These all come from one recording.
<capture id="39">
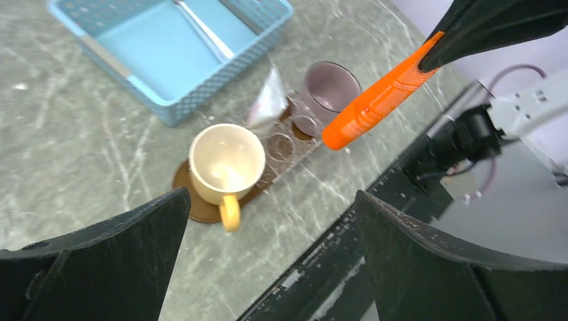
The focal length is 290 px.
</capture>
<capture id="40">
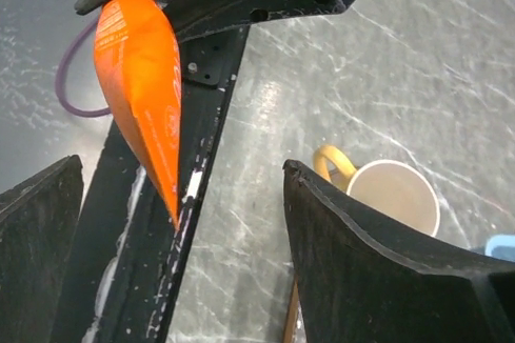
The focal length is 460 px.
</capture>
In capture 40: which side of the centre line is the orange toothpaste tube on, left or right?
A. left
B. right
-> A.
